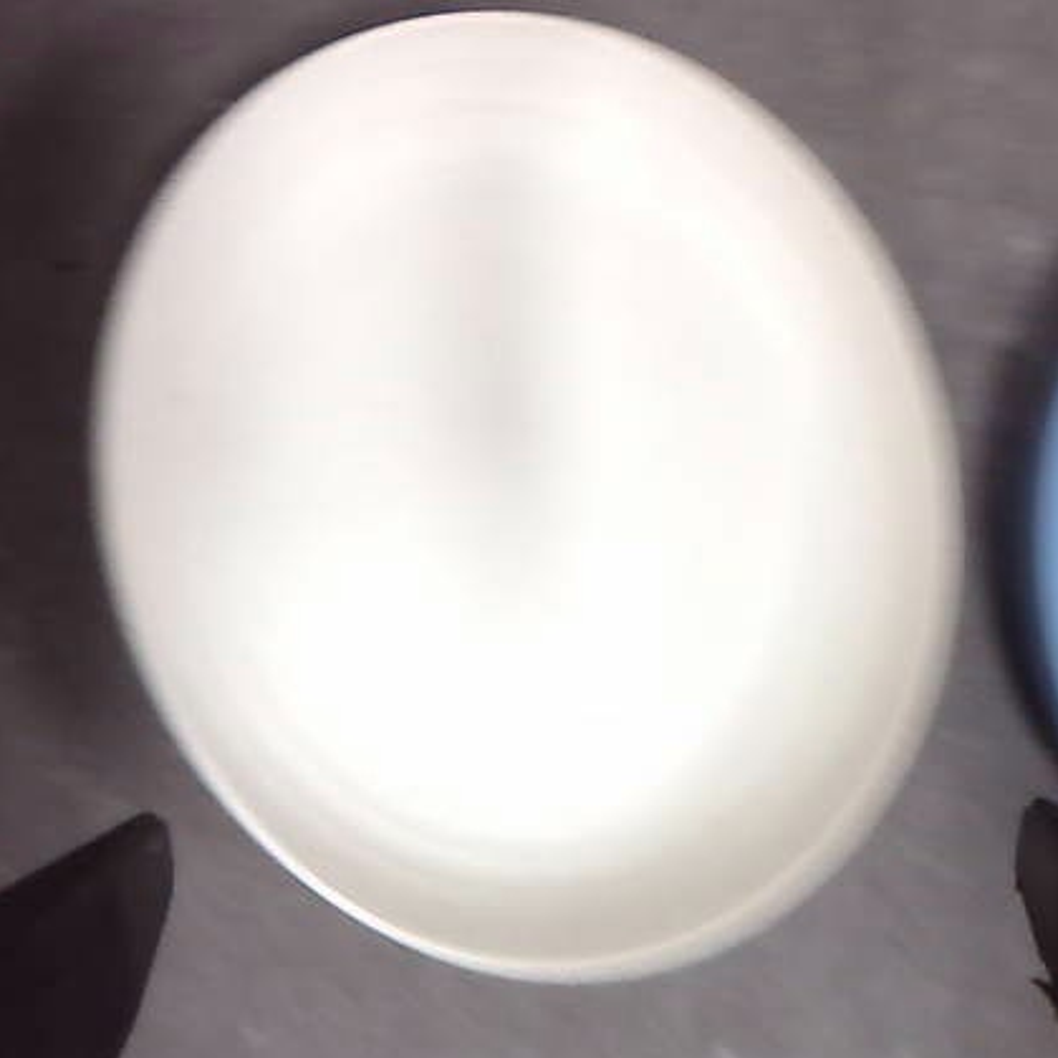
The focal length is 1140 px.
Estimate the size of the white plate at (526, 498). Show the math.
Actual span ≈ 20.6 cm
Opposite edges: (373, 31), (683, 960)
Apparent span = √((683 - 373)² + (960 - 31)²) = 979 px
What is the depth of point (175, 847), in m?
0.226
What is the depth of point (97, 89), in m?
0.230
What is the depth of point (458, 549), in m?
0.259
